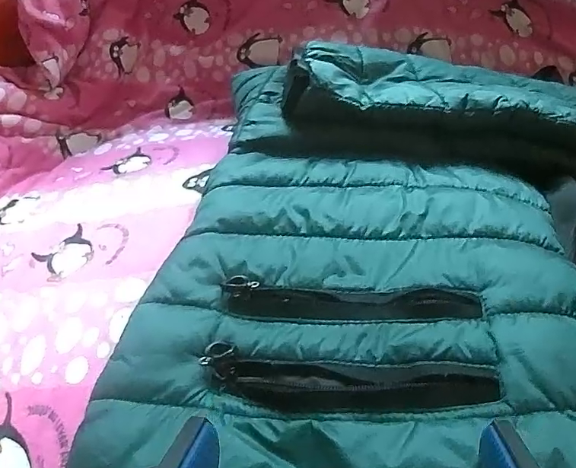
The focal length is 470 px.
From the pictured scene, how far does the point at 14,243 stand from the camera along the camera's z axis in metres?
0.307

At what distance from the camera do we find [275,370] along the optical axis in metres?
0.175

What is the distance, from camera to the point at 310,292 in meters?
0.202

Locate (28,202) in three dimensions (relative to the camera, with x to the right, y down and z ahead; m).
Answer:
(-0.225, -0.036, 0.365)

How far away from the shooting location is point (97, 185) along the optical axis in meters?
0.373

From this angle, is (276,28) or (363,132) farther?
(276,28)

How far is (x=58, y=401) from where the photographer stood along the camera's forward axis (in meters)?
0.192

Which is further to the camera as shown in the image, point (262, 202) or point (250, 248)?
point (262, 202)

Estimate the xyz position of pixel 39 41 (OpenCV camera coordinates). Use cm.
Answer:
(-26.8, -21.5, 42.4)

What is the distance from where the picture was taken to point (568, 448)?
123mm

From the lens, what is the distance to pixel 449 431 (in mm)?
137

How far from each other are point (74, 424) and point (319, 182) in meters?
0.185

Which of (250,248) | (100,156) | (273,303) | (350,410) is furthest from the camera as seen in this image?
(100,156)

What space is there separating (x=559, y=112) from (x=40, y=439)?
36.8 centimetres

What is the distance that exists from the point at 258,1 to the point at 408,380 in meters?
0.471

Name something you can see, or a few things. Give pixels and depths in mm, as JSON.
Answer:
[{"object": "green puffer jacket", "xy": [430, 351], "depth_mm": 172}]

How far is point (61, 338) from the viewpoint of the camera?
0.221 meters

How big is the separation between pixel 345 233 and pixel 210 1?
0.397 metres
